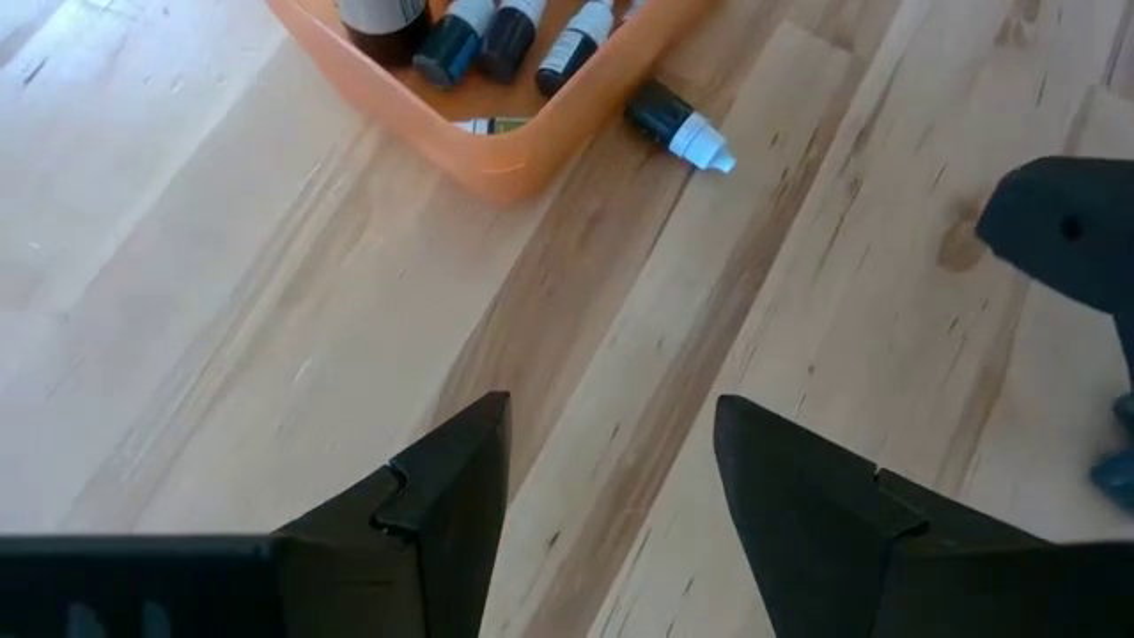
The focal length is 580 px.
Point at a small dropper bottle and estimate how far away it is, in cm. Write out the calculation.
Position in the image: (663, 116)
Edge pixels: (635, 96), (733, 166)
Apparent size = sqrt((733 - 635)**2 + (166 - 96)**2) = 120 px
Physical size ~ 4.8 cm
Depth = focal length * physical size / apparent size = 580 * 4.8 / 120 = 23.2 cm
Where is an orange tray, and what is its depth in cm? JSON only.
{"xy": [505, 165], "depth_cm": 19.4}
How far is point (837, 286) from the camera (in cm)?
22.7
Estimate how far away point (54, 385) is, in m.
0.206
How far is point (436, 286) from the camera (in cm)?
22.1
